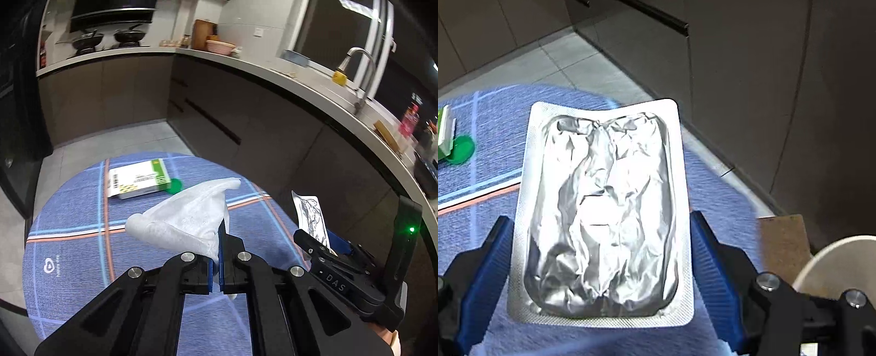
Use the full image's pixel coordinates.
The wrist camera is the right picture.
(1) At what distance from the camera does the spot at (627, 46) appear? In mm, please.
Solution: 1110 millimetres.
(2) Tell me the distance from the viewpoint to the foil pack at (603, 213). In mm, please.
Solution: 117 millimetres.
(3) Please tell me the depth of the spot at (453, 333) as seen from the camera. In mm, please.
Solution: 59 millimetres.
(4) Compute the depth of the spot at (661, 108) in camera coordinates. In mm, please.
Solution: 143 millimetres.
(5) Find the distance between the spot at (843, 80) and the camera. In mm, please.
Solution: 435 millimetres.
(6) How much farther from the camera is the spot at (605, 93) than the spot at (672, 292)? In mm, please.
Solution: 1130 millimetres.
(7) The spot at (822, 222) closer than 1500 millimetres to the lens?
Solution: Yes.
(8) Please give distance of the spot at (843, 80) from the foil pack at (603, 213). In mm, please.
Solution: 478 millimetres.
